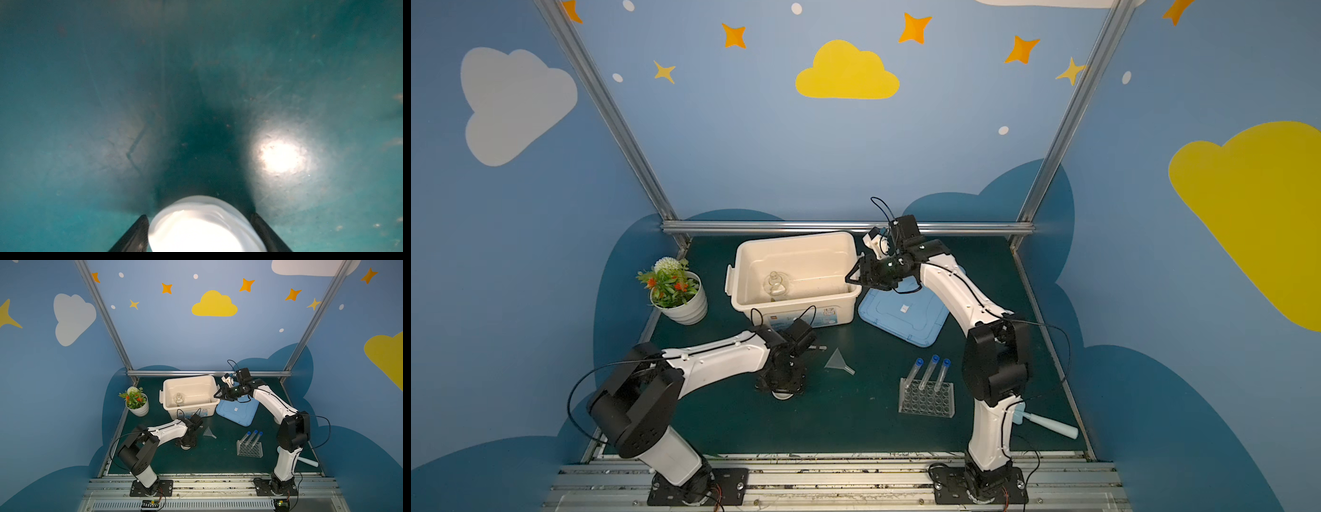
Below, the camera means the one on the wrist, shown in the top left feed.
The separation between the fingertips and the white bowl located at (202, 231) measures 2.3 centimetres.
